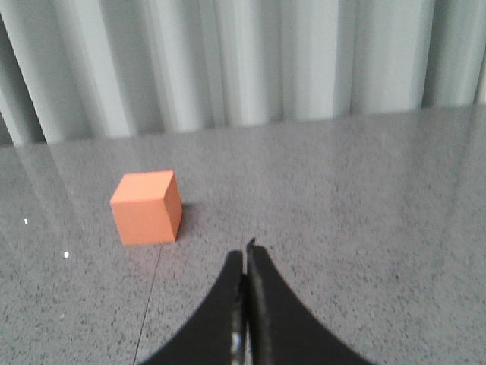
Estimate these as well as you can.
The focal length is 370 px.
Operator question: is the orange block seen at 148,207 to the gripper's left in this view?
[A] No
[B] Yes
B
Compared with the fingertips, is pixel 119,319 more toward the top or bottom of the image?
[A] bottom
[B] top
A
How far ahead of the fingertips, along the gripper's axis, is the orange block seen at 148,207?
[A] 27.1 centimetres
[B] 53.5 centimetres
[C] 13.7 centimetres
A
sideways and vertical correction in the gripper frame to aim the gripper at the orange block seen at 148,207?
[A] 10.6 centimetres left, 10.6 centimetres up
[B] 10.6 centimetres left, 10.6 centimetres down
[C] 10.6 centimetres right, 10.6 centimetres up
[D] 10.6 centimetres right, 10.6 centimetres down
B
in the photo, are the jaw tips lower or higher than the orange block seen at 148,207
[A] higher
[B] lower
B
